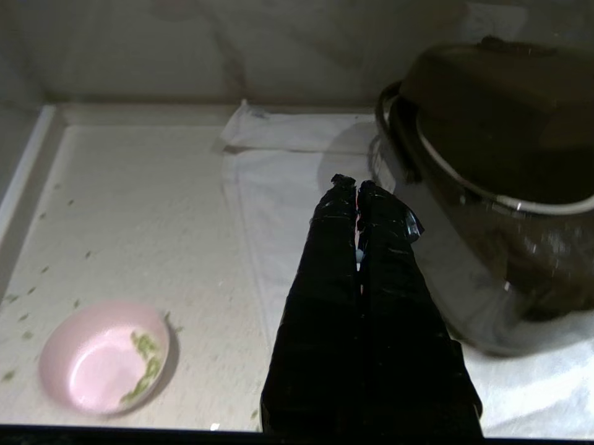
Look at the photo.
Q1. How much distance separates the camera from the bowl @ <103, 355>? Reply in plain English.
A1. The camera is separated from the bowl @ <103, 355> by 0.43 metres.

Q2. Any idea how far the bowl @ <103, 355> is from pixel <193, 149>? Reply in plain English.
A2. Going straight from the bowl @ <103, 355> to pixel <193, 149> covers 0.34 metres.

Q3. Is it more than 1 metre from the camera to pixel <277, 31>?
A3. No

